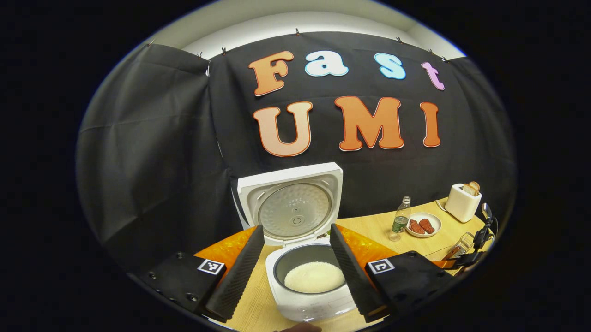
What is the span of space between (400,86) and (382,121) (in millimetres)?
284

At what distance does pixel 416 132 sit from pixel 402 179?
1.000ft

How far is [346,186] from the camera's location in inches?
28.66

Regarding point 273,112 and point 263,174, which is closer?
point 263,174

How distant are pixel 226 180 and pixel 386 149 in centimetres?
100.8

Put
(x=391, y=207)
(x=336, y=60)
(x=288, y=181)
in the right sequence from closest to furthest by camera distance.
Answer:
(x=288, y=181), (x=336, y=60), (x=391, y=207)

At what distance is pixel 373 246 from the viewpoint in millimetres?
89

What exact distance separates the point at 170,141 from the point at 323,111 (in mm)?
775

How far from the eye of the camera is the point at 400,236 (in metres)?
0.429

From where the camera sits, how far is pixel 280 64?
667 millimetres

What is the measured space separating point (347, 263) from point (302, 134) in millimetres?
716

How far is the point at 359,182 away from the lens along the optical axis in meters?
0.707

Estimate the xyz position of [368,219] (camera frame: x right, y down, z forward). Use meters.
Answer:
(0.386, 0.305, 0.665)

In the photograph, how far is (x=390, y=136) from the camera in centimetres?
60.8

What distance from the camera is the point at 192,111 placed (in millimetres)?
655

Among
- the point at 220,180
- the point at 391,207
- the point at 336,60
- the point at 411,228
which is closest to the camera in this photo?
the point at 411,228

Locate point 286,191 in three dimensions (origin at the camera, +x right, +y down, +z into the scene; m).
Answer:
(-0.018, 0.058, 0.318)

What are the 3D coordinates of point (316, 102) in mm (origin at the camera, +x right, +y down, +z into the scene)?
(110, -380, 673)

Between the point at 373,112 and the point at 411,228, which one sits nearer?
the point at 411,228

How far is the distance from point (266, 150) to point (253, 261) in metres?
0.772

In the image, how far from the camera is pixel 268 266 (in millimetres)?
304

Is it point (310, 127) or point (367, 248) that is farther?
point (310, 127)

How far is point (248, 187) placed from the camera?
285 mm
